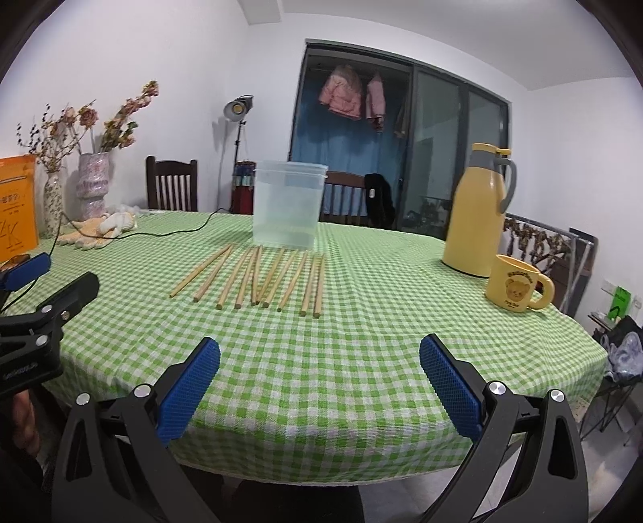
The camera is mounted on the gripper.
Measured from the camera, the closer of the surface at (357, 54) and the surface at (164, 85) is the surface at (164, 85).
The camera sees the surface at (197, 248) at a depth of 0.443 m.
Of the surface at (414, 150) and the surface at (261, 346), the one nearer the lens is the surface at (261, 346).
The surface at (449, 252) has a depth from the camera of 0.536 m.
